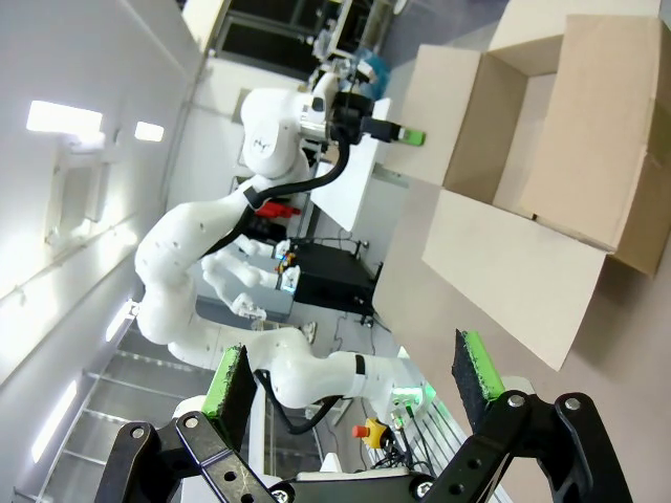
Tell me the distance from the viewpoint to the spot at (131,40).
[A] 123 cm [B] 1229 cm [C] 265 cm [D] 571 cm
C
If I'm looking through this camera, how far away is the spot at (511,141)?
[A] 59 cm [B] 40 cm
A
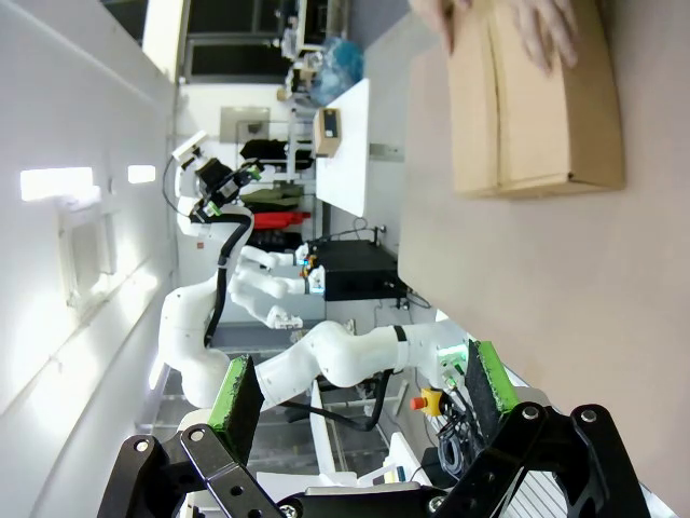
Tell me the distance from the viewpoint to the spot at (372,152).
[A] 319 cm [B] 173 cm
B
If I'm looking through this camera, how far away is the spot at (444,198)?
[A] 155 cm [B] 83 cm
B
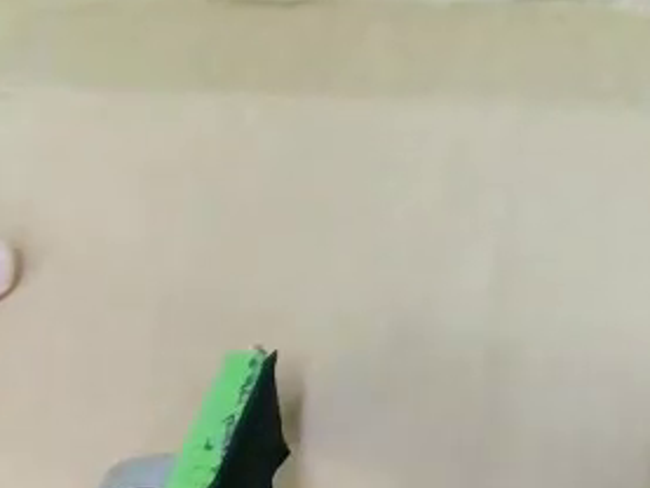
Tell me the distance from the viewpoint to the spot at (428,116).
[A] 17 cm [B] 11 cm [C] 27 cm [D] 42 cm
A
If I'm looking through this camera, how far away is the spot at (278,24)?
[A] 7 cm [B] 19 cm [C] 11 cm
B
